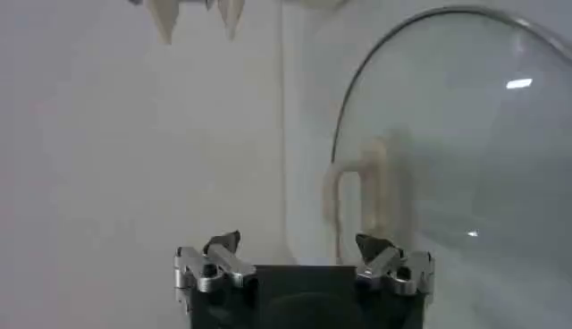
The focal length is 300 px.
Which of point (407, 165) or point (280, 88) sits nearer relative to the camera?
point (407, 165)

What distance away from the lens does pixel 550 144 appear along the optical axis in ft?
0.46

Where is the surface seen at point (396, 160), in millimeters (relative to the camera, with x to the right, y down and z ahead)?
(96, -4, 253)

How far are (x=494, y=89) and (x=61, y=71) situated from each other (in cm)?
64.2

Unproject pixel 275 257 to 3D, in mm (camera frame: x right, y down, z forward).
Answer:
(-19, 214, 679)

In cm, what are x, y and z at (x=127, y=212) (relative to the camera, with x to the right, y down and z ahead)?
(-31.5, 9.5, 59.1)

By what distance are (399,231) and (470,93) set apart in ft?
0.42

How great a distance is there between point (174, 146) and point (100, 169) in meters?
0.14

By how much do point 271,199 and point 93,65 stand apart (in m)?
0.43

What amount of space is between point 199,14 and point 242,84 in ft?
0.49

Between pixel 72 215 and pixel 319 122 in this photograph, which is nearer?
pixel 319 122

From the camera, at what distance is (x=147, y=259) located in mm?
614

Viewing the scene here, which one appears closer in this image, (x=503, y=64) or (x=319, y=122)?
(x=503, y=64)

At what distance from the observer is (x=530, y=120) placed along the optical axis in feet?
0.49

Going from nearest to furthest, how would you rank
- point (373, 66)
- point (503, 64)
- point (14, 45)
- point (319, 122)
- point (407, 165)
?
point (503, 64), point (407, 165), point (373, 66), point (319, 122), point (14, 45)

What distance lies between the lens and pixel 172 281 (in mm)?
633

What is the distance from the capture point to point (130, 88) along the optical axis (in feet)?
1.82

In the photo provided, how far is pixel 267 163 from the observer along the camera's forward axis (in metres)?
0.64

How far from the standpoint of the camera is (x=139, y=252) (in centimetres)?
60.9

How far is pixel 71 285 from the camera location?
58.9 centimetres

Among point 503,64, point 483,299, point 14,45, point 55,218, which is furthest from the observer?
point 55,218

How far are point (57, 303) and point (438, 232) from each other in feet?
2.35

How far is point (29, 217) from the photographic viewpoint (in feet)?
1.81
